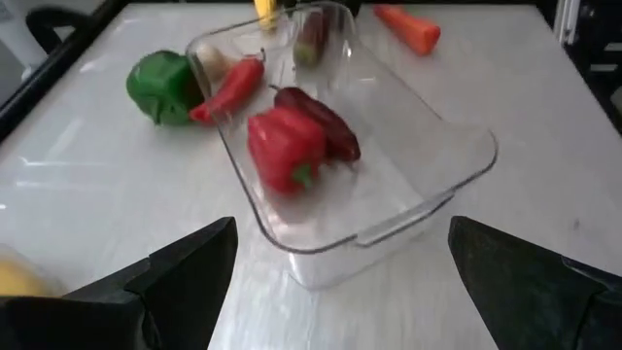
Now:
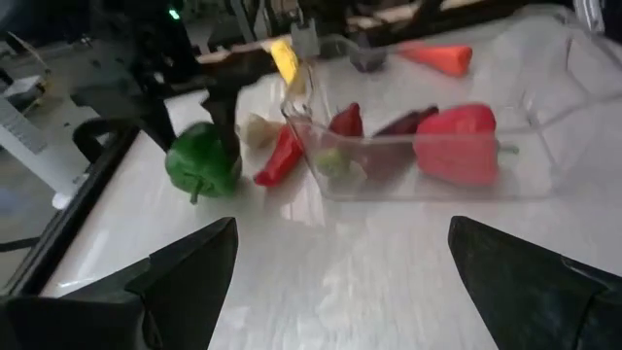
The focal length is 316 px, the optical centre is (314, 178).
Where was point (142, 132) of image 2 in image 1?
[104, 33]
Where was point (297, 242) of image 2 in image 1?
[215, 178]
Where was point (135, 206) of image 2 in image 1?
[79, 110]
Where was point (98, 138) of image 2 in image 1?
[56, 29]
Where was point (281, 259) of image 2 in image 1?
[196, 189]
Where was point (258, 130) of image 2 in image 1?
[212, 61]
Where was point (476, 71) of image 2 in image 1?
[439, 52]
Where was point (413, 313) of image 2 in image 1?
[286, 258]
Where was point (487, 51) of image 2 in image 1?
[455, 34]
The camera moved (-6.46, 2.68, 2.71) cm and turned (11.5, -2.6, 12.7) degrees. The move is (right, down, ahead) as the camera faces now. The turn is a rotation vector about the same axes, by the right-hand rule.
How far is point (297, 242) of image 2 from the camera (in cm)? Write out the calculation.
Same point in image 1: (215, 178)
Lens distortion: small
With the camera's turn undone = (215, 178) rotated by (-11.5, 2.6, -12.7) degrees = (238, 262)
Shift in x = 238 - 297 = -59 px
Pixels from centre = 238 - 314 = -76 px
Depth = (focal length · move right - pixels from centre · move ahead) / shift = (316 · (-6.46) - (-76) · 2.71) / (-59) = (-2041.36 - (-205.96)) / (-59) = -1835.4 / (-59) = 31.1 cm
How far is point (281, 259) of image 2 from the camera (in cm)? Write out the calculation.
Same point in image 1: (196, 189)
Lens distortion: small
With the camera's turn undone = (196, 189) rotated by (-11.5, 2.6, -12.7) degrees = (221, 278)
Shift in x = 221 - 281 = -60 px
Pixels from centre = 221 - 314 = -93 px
Depth = (focal length · move right - pixels from centre · move ahead) / shift = (316 · (-6.46) - (-93) · 2.71) / (-60) = (-2041.36 - (-252.03)) / (-60) = -1789.33 / (-60) = 29.8 cm
